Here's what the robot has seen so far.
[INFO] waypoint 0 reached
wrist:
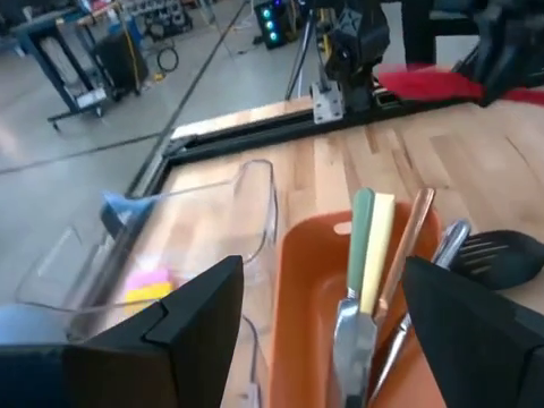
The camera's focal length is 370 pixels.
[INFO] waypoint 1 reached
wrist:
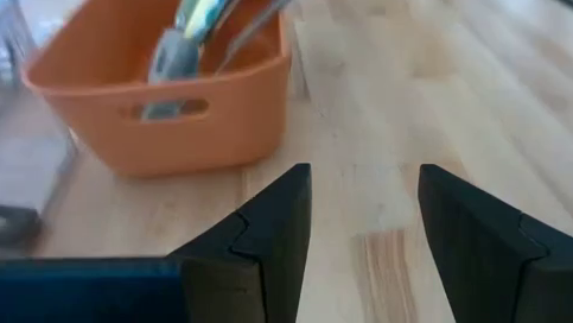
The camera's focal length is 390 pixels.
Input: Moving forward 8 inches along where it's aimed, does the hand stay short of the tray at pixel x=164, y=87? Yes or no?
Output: no
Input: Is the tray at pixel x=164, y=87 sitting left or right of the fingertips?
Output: left
